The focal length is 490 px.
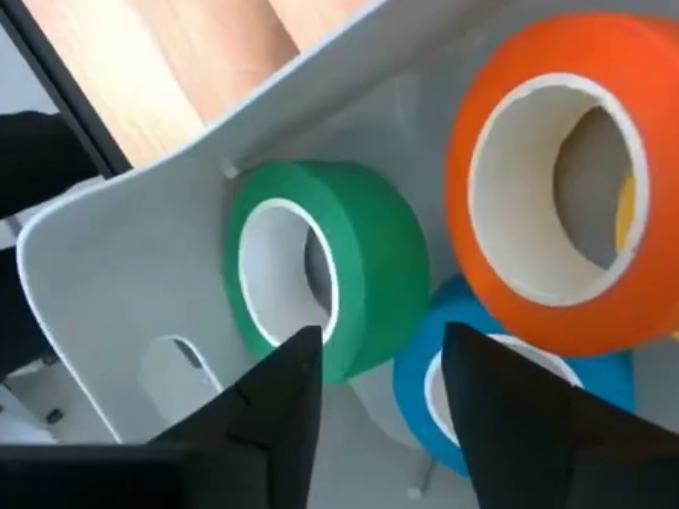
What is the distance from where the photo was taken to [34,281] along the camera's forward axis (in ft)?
0.352

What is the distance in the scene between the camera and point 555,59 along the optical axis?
8.3cm

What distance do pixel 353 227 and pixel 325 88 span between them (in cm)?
3.4

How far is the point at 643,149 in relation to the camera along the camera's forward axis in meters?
0.075

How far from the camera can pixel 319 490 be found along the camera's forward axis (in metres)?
0.145

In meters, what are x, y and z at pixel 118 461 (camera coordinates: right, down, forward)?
(-0.016, 0.015, 0.035)

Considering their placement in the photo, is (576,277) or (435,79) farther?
(435,79)

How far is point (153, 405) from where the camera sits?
12.8cm

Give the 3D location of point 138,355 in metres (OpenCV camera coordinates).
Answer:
(-0.052, 0.026, 0.127)

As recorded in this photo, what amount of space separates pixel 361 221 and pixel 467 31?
0.055 m

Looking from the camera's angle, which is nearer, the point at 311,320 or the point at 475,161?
the point at 475,161

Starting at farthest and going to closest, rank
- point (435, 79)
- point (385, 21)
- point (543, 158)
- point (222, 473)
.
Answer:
point (435, 79)
point (543, 158)
point (385, 21)
point (222, 473)

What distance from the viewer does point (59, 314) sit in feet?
0.370

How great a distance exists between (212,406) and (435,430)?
9.7cm

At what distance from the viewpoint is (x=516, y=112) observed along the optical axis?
0.313ft

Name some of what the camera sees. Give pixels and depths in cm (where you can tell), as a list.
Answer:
- orange roll (635, 181)
- gray bin (135, 243): 12.7 cm
- blue roll (420, 361): 14.2 cm
- green roll (362, 256): 12.4 cm

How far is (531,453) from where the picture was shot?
0.068 metres

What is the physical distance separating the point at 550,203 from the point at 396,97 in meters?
0.052
